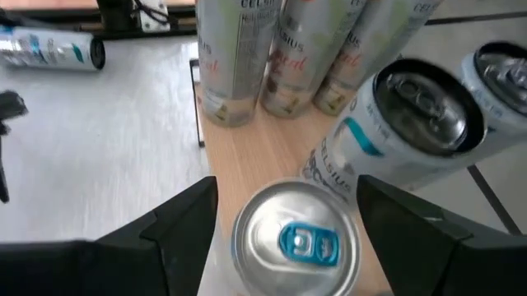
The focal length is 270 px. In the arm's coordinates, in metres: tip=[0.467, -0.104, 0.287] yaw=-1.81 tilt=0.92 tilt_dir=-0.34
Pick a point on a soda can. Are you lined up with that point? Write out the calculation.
Soda can: pixel (317, 21)
Spot straight below the gripper: (239, 272)
Offset right in the picture ≈ 0.028 m
Offset up in the picture ≈ 0.129 m
Picture right, in the arm's axes = (cos(yaw), sin(yaw)) = (cos(-1.81), sin(-1.81)) = (-0.237, -0.972)
Picture up, in the arm's axes = (-sin(yaw), cos(yaw)) = (0.972, -0.237)
Move = offset right × picture right + offset up × picture up = 0.028 × (-0.237, -0.972) + 0.129 × (0.972, -0.237) = (0.119, -0.058) m
Target = tip + move = (0.467, -0.104) + (0.119, -0.058) = (0.586, -0.162) m
Length of the move = √(0.119² + (-0.058)²) = 0.132 m
Lined up (within 0.02 m)? 0.132 ≥ 0.02, so no
